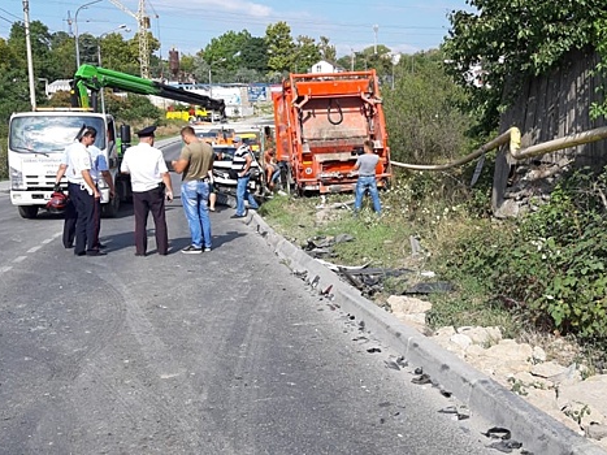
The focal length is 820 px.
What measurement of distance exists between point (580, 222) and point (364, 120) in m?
11.4

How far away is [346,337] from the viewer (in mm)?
7064

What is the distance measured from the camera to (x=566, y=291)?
238 inches

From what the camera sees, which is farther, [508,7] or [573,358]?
[508,7]

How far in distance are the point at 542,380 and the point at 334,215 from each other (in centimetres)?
987

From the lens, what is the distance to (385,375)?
5953 mm

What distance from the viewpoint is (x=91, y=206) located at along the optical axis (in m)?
11.4

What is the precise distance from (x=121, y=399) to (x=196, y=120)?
2850 centimetres

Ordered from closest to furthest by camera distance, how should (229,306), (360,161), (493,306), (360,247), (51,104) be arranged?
(493,306)
(229,306)
(360,247)
(360,161)
(51,104)

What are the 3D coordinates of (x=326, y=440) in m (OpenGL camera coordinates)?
(0.14, -1.24, -4.78)

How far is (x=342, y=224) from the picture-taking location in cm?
1331

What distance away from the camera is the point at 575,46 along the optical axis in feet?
29.1

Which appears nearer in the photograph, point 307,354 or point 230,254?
point 307,354

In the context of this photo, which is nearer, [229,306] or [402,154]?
[229,306]

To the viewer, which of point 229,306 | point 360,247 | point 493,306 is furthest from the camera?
point 360,247

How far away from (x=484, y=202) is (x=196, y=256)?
405cm

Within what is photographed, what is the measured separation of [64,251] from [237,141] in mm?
11396

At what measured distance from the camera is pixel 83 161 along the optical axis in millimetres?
11407

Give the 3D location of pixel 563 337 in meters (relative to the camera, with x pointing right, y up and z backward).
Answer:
(1.99, -0.84, -6.16)

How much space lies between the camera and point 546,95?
378 inches

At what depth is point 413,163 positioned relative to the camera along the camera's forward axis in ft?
62.4

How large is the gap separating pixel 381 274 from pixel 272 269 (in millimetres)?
1908

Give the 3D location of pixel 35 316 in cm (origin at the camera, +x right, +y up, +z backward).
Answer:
(-257, -86, -801)
